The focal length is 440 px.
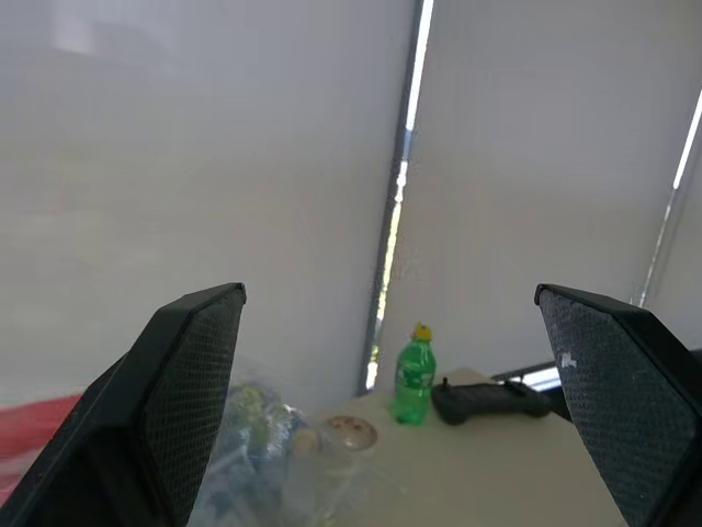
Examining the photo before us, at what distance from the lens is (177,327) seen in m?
0.072

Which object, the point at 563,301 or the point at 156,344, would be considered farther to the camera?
the point at 563,301

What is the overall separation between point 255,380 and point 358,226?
365mm

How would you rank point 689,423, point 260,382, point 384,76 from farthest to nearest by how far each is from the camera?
point 384,76 → point 260,382 → point 689,423

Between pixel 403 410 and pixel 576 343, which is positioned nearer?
pixel 576 343

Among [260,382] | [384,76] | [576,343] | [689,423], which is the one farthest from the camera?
[384,76]

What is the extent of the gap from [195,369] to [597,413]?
0.241 feet

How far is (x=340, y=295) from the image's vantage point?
0.883m

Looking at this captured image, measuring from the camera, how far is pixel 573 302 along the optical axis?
89 mm

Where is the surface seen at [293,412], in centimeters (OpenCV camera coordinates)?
(-6.9, 18.2, 53.8)

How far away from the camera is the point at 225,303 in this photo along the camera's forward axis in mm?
92

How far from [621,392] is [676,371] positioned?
0.011 m

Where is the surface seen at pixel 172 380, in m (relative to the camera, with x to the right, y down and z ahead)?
(-0.027, 0.018, 0.066)

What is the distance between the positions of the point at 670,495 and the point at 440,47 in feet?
2.886

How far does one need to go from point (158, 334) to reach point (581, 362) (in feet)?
0.262

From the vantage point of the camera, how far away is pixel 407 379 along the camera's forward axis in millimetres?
684

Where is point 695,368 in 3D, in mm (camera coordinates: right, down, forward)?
(52, 15, 64)

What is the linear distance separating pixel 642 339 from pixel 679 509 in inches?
0.97

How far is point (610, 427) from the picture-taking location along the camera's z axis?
76 millimetres

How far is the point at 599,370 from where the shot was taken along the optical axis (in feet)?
0.260

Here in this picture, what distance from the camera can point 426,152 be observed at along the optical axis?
0.854m

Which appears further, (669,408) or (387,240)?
(387,240)

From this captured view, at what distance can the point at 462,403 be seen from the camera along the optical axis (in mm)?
731
